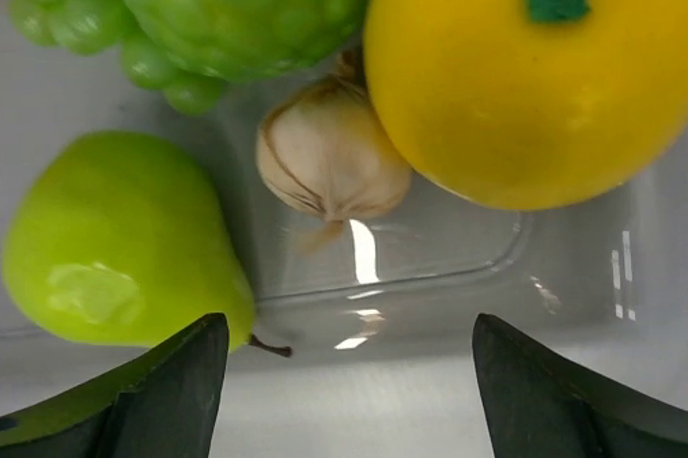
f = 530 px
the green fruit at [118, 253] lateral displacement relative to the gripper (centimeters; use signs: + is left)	6.7
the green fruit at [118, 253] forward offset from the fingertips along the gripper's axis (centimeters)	2.0
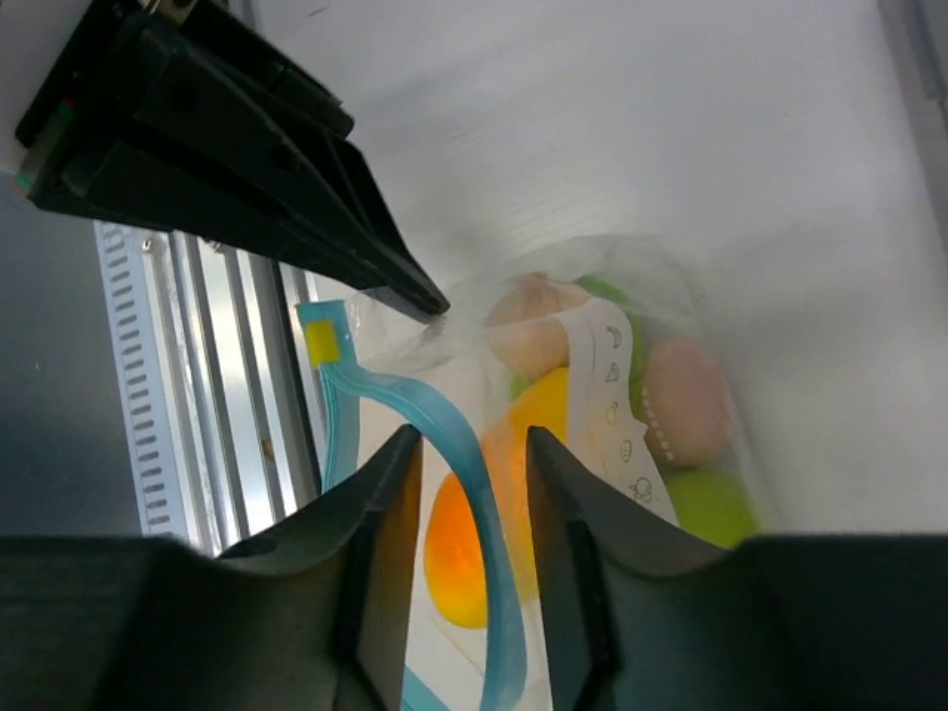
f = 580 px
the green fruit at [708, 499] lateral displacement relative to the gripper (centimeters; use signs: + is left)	-10.7
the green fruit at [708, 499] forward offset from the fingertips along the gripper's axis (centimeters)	4.1
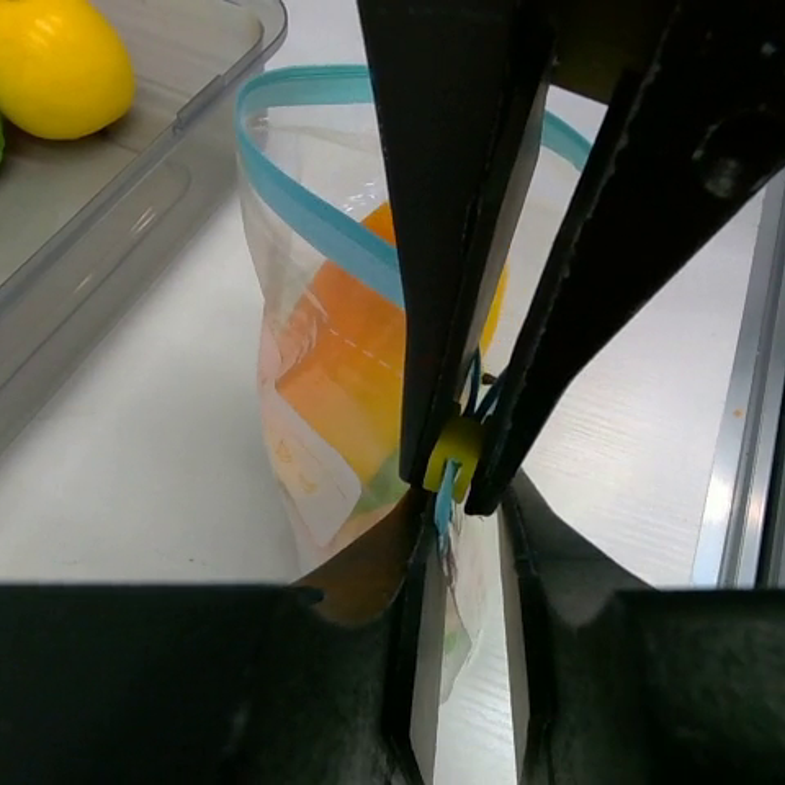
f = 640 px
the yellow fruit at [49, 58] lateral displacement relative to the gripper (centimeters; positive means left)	23.7
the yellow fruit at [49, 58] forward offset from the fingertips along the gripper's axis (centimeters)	27.9
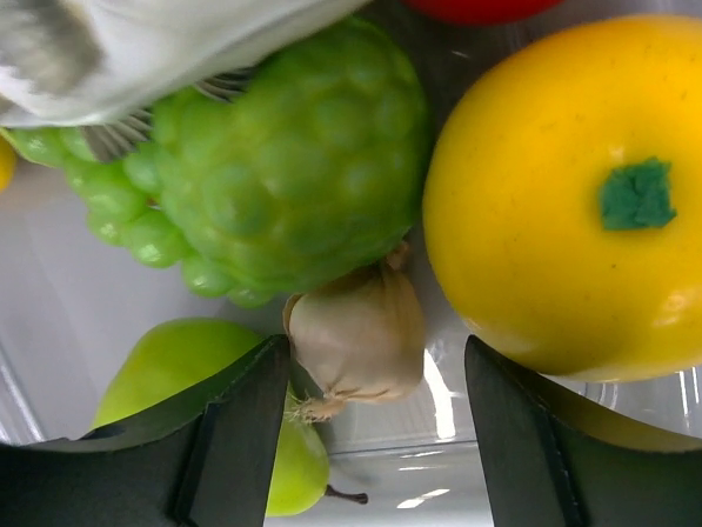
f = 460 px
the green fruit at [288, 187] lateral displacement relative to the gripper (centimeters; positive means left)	1.8
